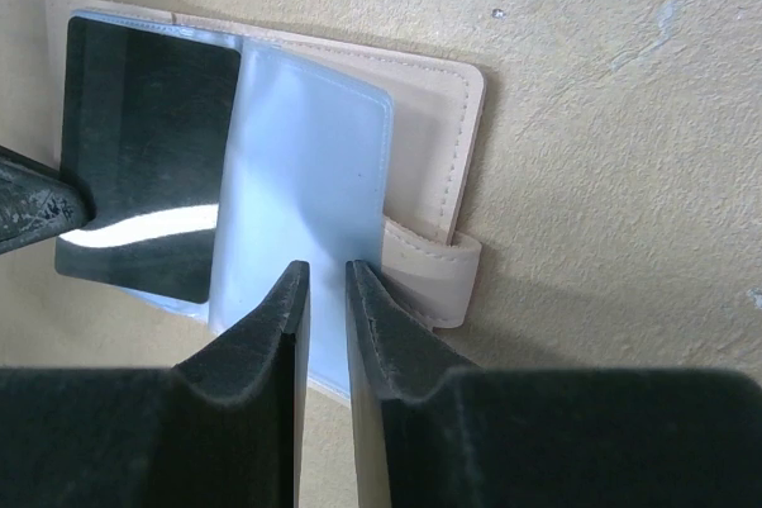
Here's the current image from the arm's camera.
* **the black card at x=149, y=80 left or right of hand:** Left.
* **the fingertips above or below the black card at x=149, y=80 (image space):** Below.
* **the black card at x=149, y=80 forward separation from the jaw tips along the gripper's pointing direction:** 61 millimeters.
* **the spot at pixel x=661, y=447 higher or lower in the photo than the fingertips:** Lower.
